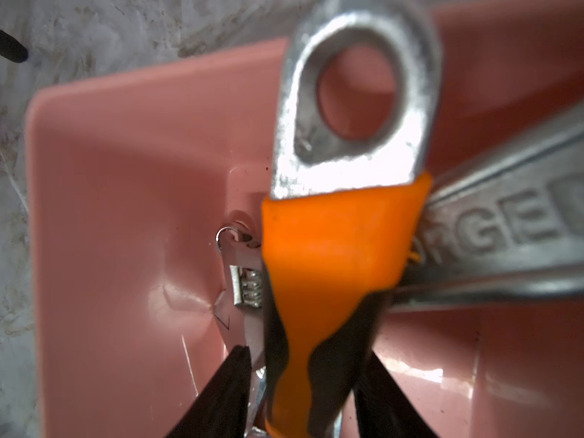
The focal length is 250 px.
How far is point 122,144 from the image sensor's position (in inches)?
3.72

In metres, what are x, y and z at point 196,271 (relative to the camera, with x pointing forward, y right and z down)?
(0.134, -0.051, 0.026)

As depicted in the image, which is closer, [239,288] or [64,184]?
[64,184]

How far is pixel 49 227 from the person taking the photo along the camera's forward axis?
81 mm

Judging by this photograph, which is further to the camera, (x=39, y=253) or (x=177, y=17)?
(x=177, y=17)

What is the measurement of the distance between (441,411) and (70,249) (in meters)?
0.161

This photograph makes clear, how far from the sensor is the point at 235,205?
0.147 metres

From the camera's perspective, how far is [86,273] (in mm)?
91

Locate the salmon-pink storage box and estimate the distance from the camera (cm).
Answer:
(109, 189), 9.3 cm

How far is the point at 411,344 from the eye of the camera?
112 mm

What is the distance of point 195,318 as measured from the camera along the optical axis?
0.137 metres

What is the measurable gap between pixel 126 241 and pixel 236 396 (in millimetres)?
69

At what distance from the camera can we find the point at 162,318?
0.391 ft

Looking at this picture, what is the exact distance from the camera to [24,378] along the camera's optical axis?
29.1 cm

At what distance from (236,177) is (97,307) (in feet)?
0.276

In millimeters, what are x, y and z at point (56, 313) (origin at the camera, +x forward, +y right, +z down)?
(85, -78, 29)

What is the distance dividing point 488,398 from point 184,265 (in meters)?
0.147

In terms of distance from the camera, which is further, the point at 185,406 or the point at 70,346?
the point at 185,406
